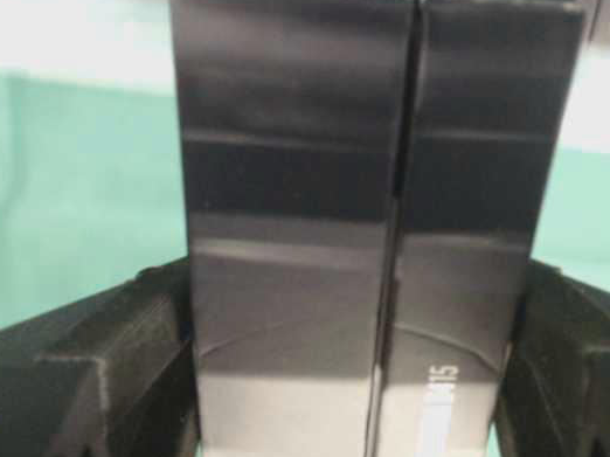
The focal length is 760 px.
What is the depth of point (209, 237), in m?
0.107
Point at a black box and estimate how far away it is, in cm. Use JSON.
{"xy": [291, 35], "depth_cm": 9.1}
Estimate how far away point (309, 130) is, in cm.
9.8
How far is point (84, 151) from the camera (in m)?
0.429
